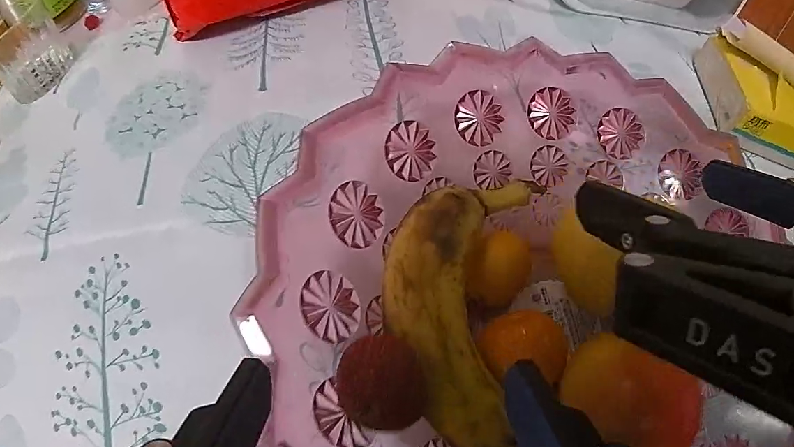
**Question:** Taking the small red fruit at column 379, row 378 as the starting point, is the banana up or down in the frame?
**Answer:** Up.

**Question:** Is the small red fruit at column 379, row 378 broader than 0.6 in?
**Answer:** Yes.

